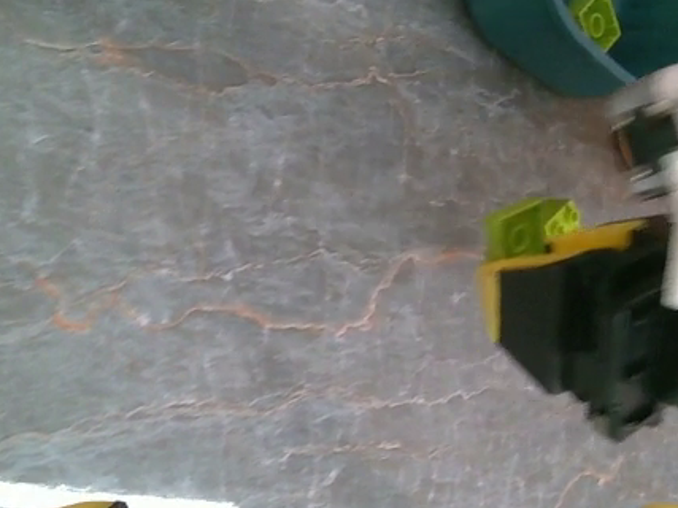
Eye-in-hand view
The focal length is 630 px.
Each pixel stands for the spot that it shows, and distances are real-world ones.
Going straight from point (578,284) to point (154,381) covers 17cm.
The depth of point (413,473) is 35cm.
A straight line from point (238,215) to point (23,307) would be 9cm long.
